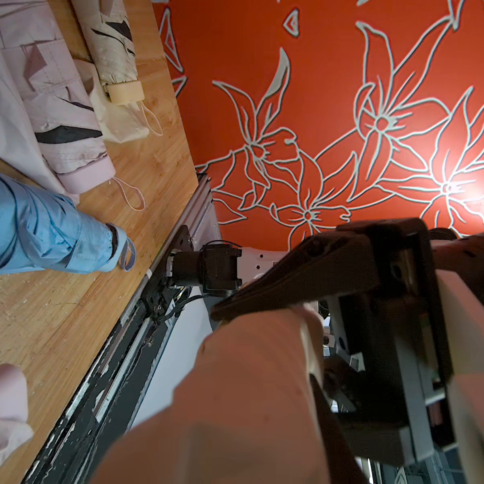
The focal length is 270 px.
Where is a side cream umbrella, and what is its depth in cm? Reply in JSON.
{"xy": [110, 45], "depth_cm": 32.5}
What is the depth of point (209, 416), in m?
0.06
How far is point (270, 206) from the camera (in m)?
0.80
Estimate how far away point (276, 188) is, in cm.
76.4
